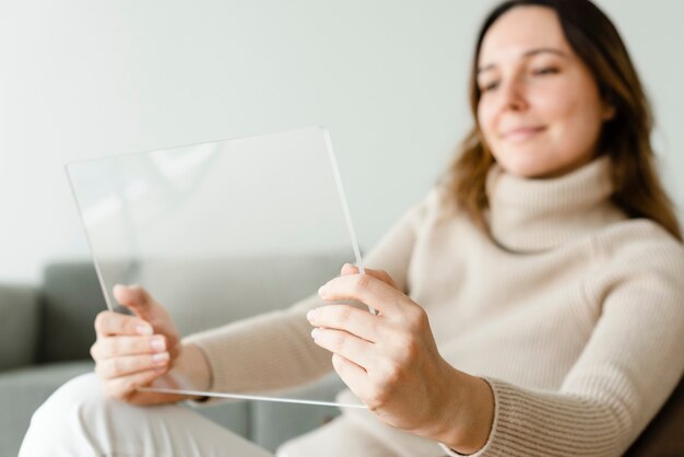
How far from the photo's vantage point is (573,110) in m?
1.16

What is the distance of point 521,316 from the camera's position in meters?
1.10

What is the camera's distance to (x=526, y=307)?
112 cm

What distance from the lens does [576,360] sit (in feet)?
3.48

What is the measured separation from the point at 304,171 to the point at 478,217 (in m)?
0.57

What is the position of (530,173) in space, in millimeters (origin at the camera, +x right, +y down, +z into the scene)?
(279, -82, 1191)

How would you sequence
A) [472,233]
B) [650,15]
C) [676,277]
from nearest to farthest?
[676,277], [472,233], [650,15]

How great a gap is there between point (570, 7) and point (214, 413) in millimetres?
1124

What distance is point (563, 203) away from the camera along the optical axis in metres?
1.17

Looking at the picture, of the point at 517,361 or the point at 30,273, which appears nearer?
the point at 517,361

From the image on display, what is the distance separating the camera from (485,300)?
3.75ft

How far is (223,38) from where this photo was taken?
7.23 ft

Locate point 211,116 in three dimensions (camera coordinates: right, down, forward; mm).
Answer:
(-359, -308, 2215)

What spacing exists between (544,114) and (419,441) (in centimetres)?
49

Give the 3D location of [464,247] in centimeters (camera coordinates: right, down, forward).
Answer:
(18, 3, 121)

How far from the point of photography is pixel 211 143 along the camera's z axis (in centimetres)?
77

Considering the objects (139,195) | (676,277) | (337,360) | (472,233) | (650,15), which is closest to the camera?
(337,360)

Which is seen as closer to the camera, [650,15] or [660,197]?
[660,197]

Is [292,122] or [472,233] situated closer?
[472,233]

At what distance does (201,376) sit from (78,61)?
1.57 meters

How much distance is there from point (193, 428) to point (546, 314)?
0.48m

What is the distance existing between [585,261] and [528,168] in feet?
0.54

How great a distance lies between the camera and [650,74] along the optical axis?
2.01m
